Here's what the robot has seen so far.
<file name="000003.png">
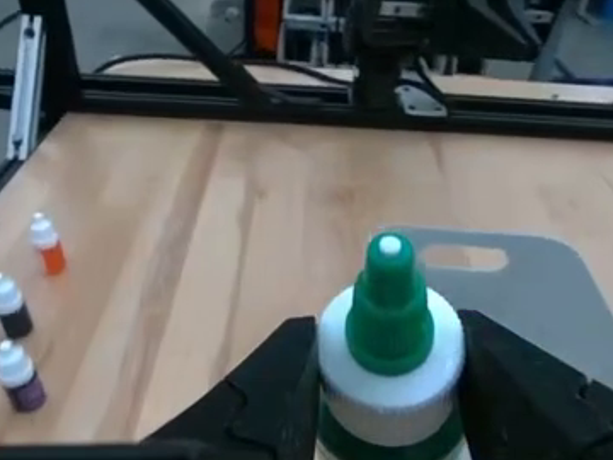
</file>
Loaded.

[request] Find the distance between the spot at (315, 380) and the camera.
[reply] 9.2 centimeters
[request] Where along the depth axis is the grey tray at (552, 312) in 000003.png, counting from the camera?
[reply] 35.5 centimeters
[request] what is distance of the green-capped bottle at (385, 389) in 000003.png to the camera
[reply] 9.0 centimeters
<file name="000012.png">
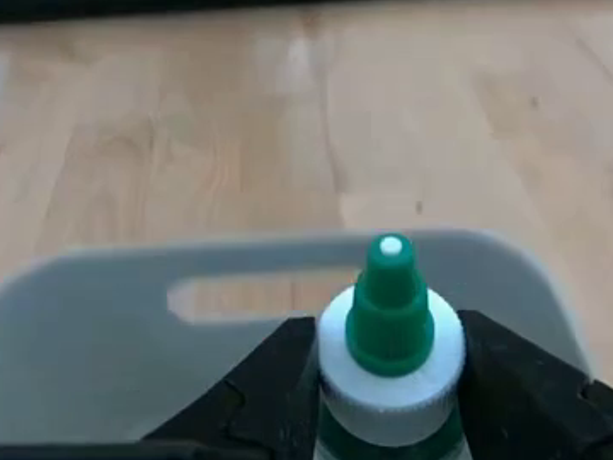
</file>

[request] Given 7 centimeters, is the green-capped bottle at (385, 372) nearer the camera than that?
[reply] no
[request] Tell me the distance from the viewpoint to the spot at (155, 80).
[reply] 34.8 centimeters
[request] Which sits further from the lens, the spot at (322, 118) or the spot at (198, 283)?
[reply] the spot at (322, 118)
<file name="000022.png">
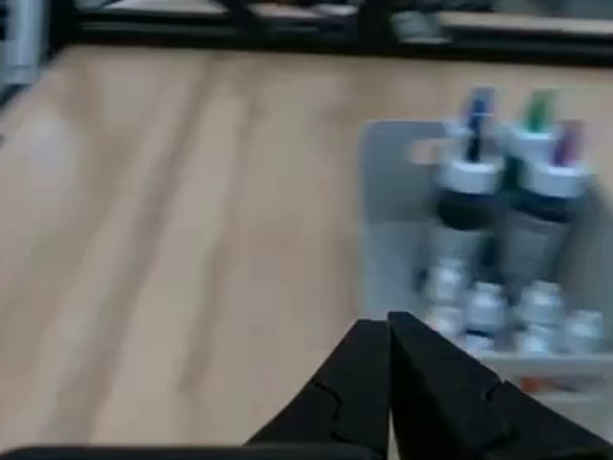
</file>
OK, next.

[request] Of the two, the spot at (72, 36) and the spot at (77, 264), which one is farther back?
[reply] the spot at (72, 36)
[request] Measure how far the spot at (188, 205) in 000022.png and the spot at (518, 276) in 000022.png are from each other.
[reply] 23.9 centimeters
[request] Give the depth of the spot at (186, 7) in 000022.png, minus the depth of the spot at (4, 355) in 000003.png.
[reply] 41.0 centimeters
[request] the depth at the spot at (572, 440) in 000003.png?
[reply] 6.0 centimeters
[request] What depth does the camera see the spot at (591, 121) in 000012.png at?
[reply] 30.3 centimeters
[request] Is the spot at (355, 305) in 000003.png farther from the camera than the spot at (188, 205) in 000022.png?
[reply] no
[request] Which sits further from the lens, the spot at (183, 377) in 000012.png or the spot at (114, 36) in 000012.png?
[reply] the spot at (114, 36) in 000012.png
